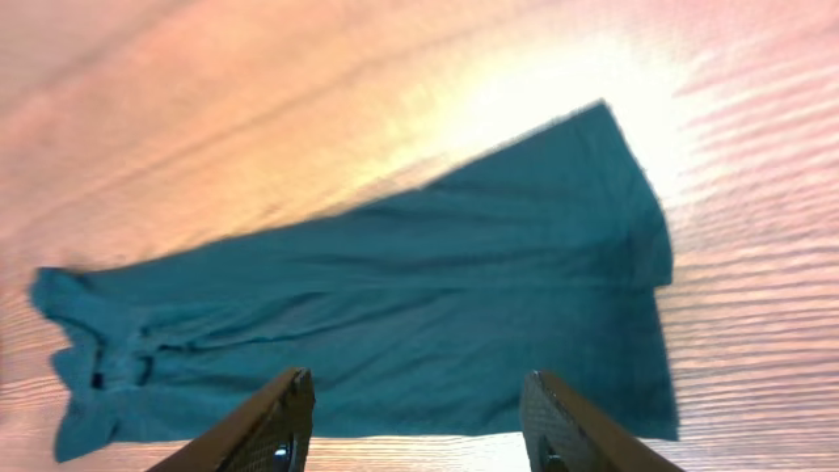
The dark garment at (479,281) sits 23 cm from the gripper's fingertips.
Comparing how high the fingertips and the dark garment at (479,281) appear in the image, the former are lower.
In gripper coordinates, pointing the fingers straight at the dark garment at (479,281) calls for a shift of 5 cm to the right and 9 cm down.
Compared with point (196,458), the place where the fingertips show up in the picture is higher.
